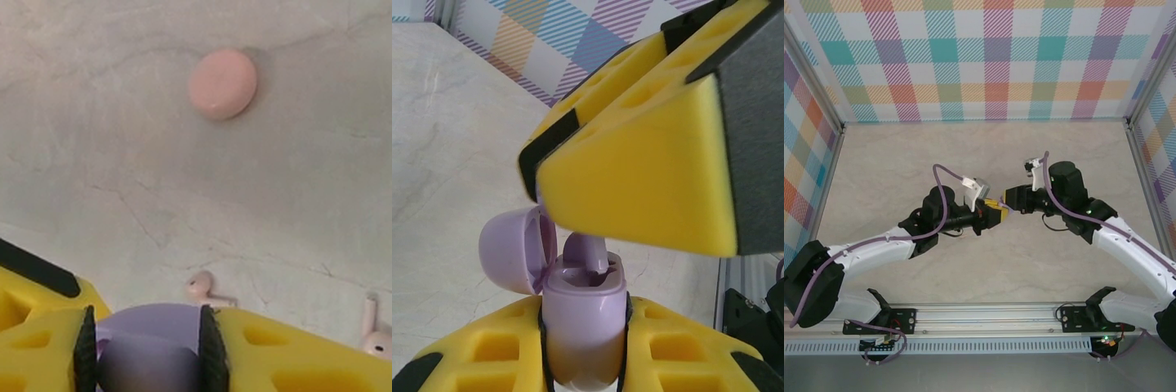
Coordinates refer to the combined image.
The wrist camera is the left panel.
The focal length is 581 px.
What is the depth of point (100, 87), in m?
0.48
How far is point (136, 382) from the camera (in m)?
0.09
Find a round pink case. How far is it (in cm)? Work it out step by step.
Position in the image: (223, 83)
Edge pixels: (223, 49), (223, 120)
Size in the image = 120 - 49 = 71 px
Real size ≈ 4.9 cm
Distance = focal length × real size / size in the image = 581 × 4.9 / 71 = 40.1 cm
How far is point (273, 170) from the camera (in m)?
0.35
